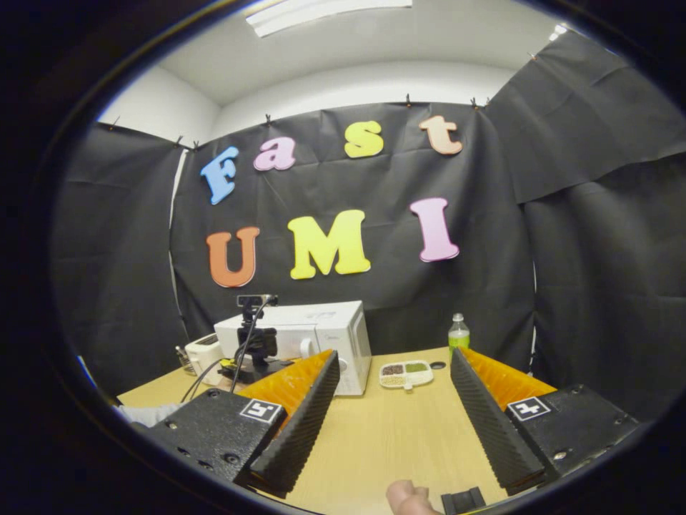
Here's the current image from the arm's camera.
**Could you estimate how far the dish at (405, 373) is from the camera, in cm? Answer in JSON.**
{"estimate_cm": 58.2}

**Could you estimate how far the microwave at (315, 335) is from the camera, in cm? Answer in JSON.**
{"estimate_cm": 51.8}

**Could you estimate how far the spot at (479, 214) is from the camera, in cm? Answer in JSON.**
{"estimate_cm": 87.5}

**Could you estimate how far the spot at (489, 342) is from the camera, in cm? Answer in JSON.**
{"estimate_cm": 82.5}

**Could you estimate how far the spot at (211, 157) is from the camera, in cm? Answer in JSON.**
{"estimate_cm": 107.6}

